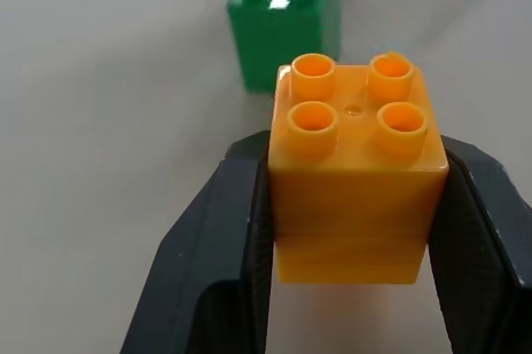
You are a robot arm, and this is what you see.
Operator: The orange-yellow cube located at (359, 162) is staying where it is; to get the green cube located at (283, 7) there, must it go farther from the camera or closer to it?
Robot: Closer
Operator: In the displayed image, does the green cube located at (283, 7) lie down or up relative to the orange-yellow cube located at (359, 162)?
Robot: Up
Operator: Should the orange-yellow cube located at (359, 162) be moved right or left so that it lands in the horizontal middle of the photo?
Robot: Left
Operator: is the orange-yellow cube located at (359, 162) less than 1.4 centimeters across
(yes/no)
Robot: No
